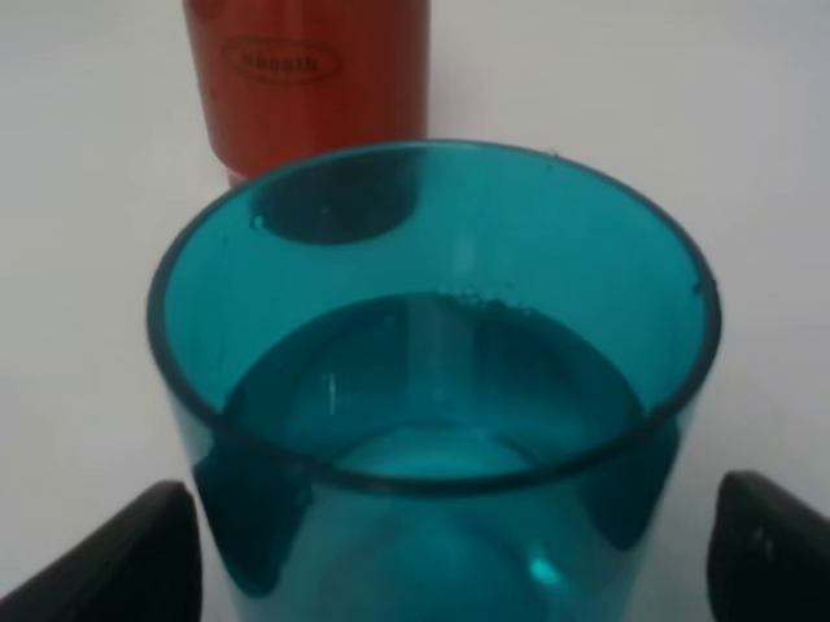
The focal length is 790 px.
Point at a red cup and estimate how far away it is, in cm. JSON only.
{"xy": [304, 78], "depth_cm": 23.5}
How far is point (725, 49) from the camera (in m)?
0.414
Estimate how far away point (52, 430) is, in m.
0.212
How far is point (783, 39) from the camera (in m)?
0.424
